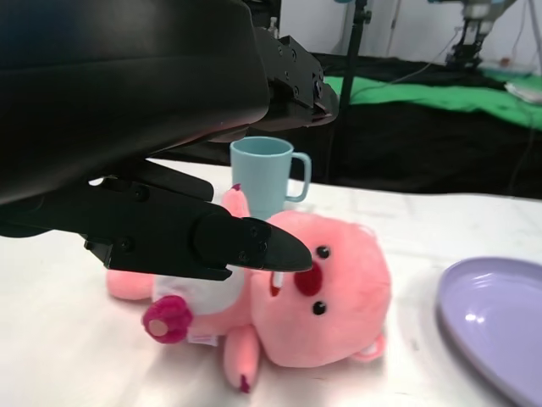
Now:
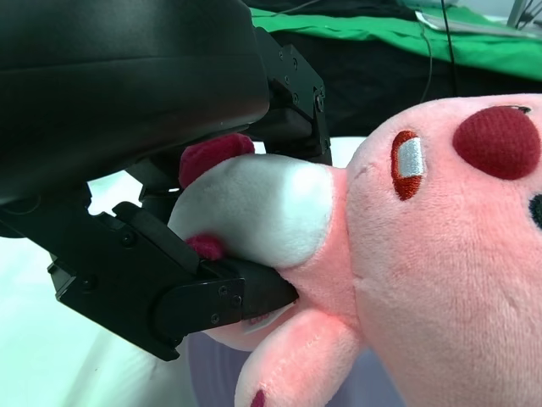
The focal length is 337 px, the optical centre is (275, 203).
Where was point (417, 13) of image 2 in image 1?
[508, 84]
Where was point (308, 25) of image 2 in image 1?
[421, 97]
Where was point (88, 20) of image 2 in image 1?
on the gripper
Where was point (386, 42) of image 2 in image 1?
[490, 114]
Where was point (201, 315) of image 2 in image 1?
on the gripper
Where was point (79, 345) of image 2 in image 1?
hidden
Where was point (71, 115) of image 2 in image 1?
on the gripper
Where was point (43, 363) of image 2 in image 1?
hidden
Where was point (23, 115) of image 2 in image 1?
on the gripper
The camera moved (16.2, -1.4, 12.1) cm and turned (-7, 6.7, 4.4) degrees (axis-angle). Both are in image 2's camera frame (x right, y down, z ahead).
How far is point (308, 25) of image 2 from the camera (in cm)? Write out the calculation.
Match in image 1: (421, 97)
Lens distortion: small
Corrected for the turn = (421, 97) rotated by (7, -6.7, -4.4) degrees = (372, 46)
Disparity in x = 372 - 308 = 64 px
Pixels from centre = 372 - 275 = 97 px
Depth = (focal length * move right - pixels from centre * move ahead) / disparity = (337 * 16.2 - 97 * 12.1) / 64 = (5459.4 - 1173.7) / 64 = 4285.7 / 64 = 67.0 cm
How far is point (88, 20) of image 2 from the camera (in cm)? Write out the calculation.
Match in image 1: it moves with the camera, so can't triangulate
Estimated depth ~ 5.6 cm
